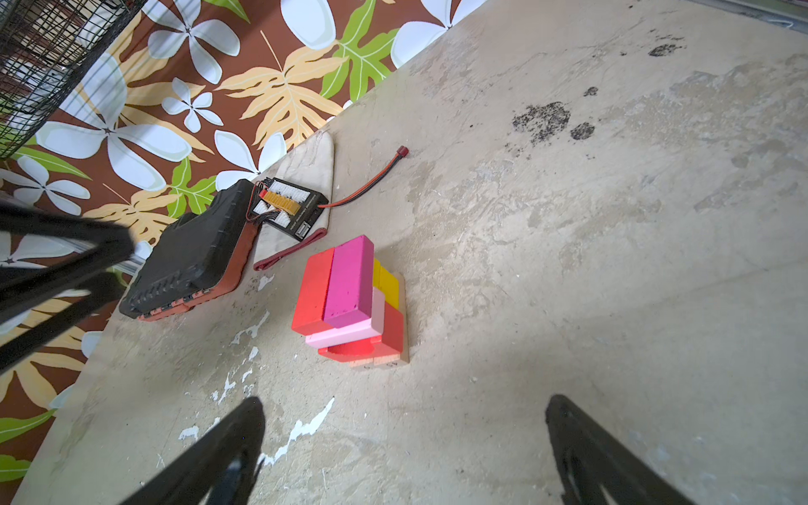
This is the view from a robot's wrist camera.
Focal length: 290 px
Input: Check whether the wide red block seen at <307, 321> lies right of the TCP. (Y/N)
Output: N
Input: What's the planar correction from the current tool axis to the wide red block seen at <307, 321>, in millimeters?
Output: left by 64, then down by 42
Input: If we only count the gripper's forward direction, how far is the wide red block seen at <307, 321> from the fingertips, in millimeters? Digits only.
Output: 95
